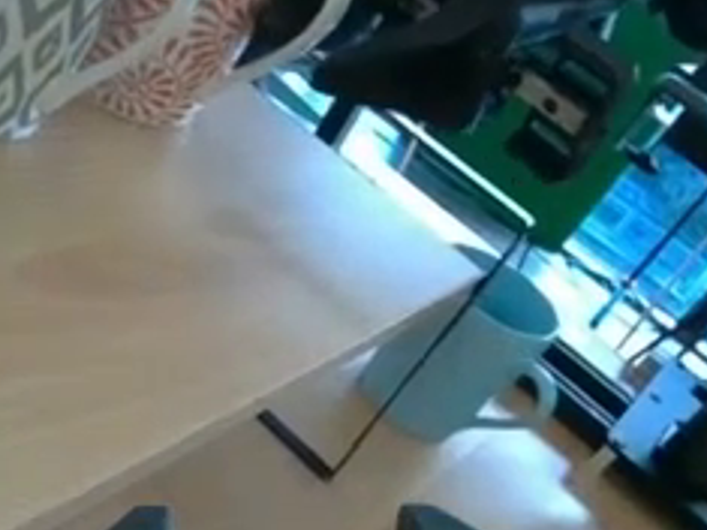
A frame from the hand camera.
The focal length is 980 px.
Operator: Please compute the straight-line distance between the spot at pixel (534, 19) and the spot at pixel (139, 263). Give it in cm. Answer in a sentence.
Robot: I get 20.3 cm.
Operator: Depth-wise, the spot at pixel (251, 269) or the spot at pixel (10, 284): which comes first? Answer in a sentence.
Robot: The spot at pixel (10, 284) sits closer.
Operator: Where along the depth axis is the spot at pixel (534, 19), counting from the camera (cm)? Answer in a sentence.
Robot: It's roughly 43.2 cm from the lens.
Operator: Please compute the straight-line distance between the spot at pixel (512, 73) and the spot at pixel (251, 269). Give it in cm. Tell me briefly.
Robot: 13.5 cm
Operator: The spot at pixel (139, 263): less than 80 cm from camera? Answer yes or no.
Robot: yes
